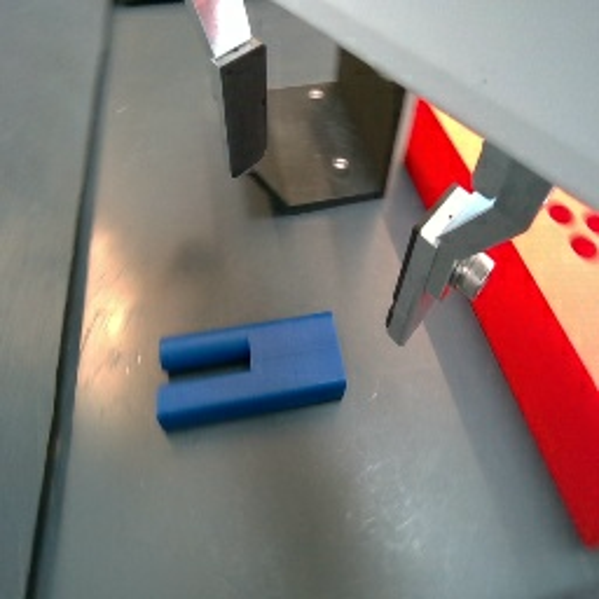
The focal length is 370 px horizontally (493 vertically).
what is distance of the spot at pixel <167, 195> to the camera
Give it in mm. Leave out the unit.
280

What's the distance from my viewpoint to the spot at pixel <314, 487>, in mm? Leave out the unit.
185

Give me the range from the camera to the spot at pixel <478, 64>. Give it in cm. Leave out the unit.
6

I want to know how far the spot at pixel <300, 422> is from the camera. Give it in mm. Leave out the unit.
201

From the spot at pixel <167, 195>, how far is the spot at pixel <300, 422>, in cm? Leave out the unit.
17

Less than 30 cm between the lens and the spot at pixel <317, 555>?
Yes

